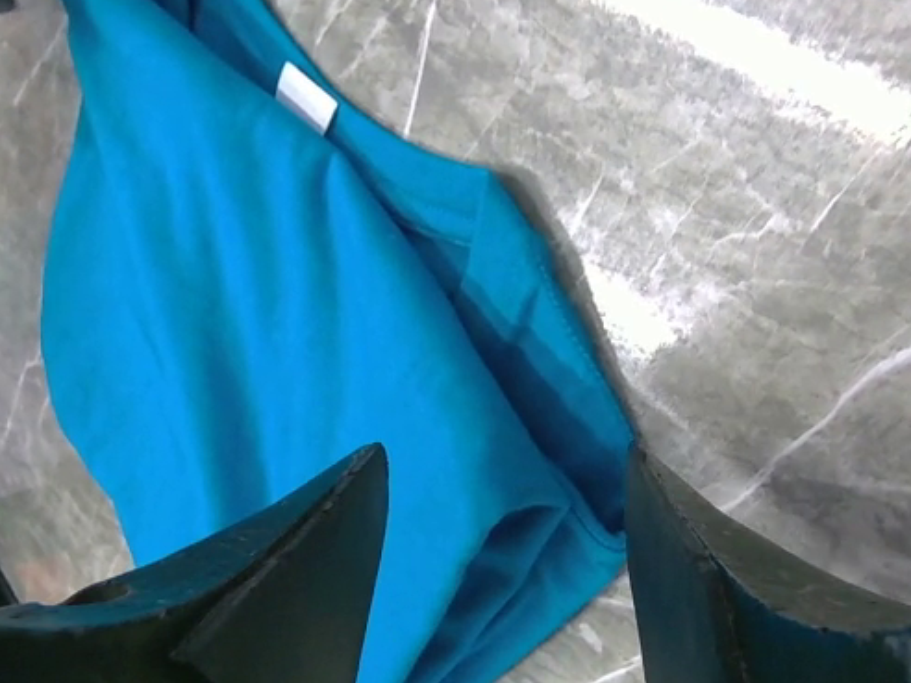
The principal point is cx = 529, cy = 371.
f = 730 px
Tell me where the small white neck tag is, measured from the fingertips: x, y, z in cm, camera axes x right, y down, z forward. (-6.7, -10.6, 7.8)
